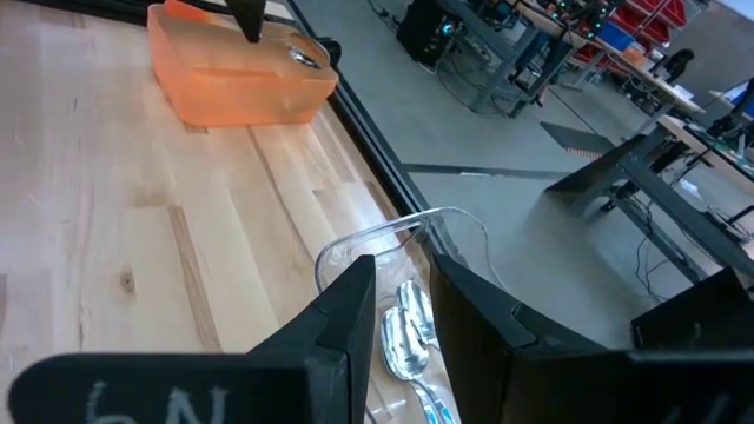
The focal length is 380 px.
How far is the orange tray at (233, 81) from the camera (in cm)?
40.7
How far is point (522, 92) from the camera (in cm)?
350.5
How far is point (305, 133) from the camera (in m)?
0.481
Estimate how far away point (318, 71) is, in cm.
49.5
